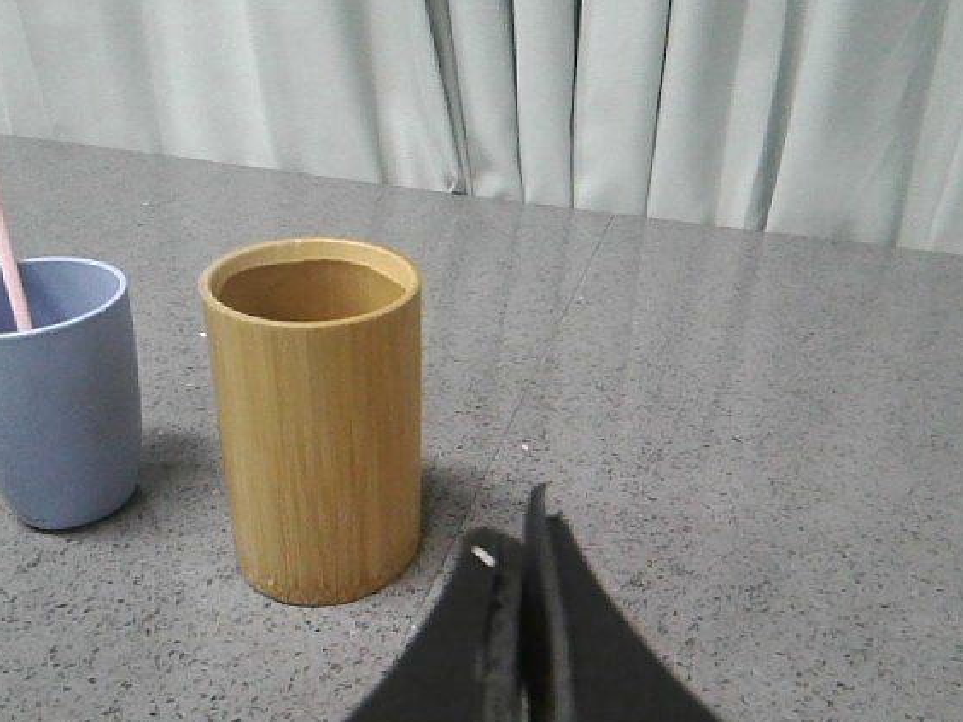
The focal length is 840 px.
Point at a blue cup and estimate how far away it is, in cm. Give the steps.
Pixel: (52, 395)
Opposite edges: (52, 258), (52, 528)
Size in pixels = 528 - 258 = 270 px
Real size ≈ 12.0 cm
Depth = focal length · real size / size in pixels = 840 · 12.0 / 270 = 37.3 cm
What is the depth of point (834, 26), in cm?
67.7
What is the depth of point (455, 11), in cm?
74.4
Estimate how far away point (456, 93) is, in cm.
78.4
